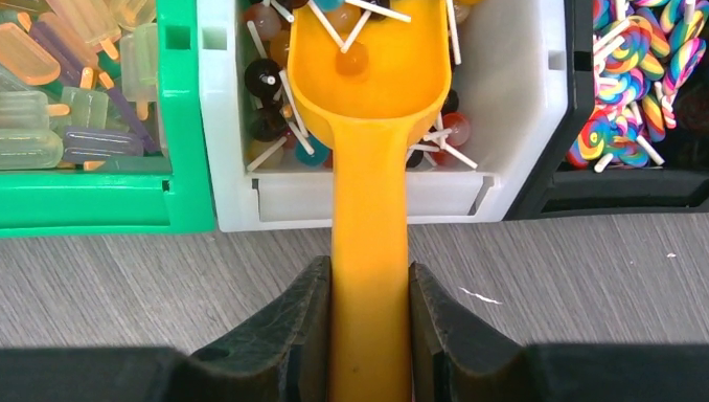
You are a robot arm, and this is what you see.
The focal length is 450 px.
sensor-to-point x=565, y=328 distance	236 millimeters.
depth reading for point x=530, y=213	195 millimeters.
point x=457, y=18 z distance from camera	193 millimeters.
further back: point x=350, y=10 or point x=490, y=240	Point x=490, y=240.
distance camera to point x=455, y=164	194 millimeters.
range to point x=654, y=88	218 millimeters.
